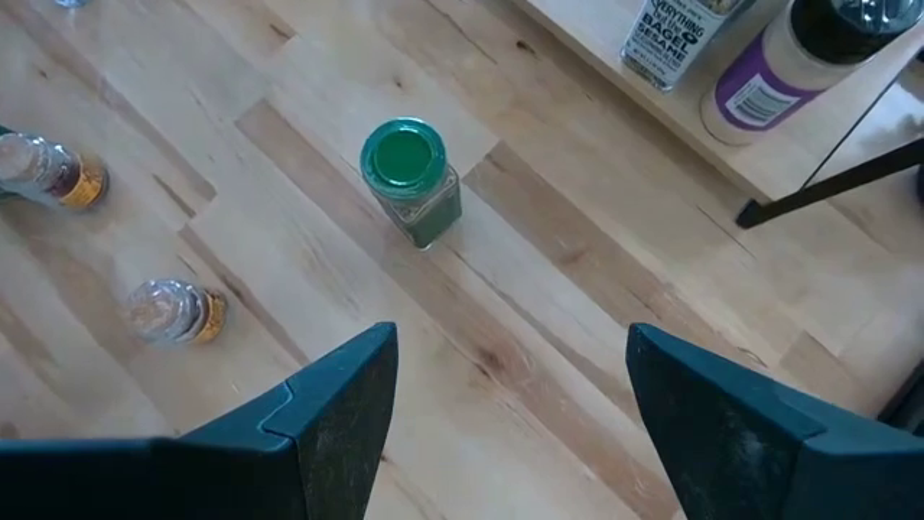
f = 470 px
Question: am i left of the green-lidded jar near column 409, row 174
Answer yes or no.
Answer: No

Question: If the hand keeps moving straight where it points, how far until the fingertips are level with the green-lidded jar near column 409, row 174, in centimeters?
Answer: The green-lidded jar near column 409, row 174 is 14.3 centimeters ahead.

